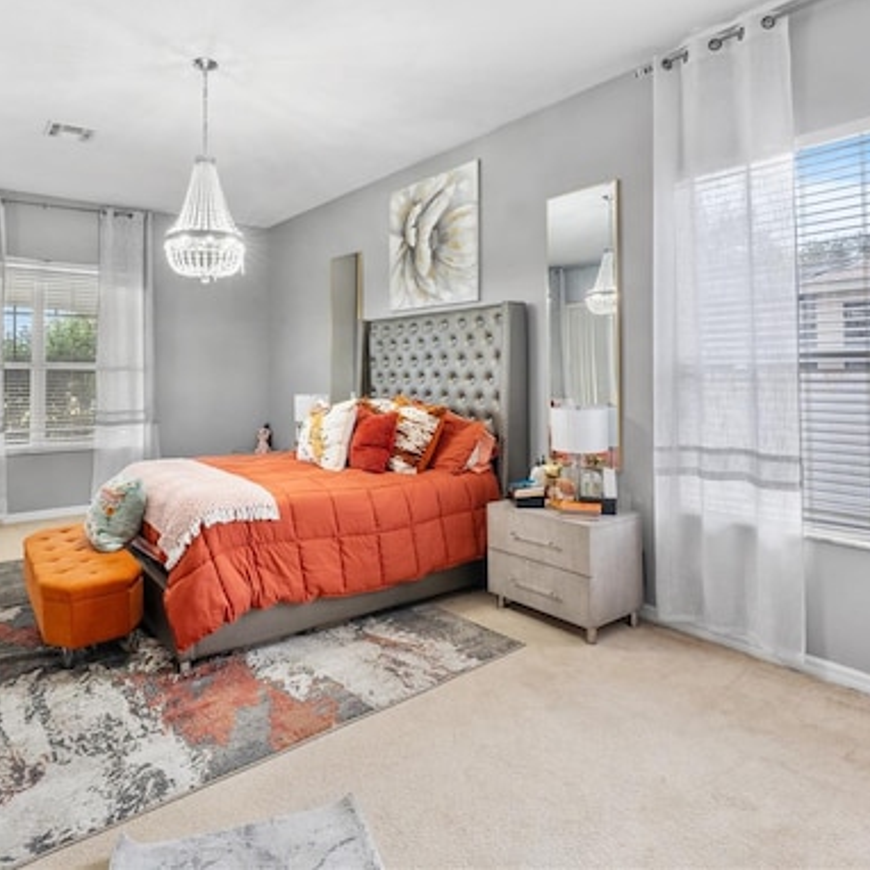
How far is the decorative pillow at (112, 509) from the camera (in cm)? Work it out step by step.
Opposite edges: (117, 476), (116, 551)
Actual span ≈ 35.3 cm
Span in the image = √((117 − 116)² + (551 − 476)²) = 75 px
Focal length ≈ 640 px
Depth = focal length × actual span / span in the image = 640 × 35.3 / 75 = 301.2 cm
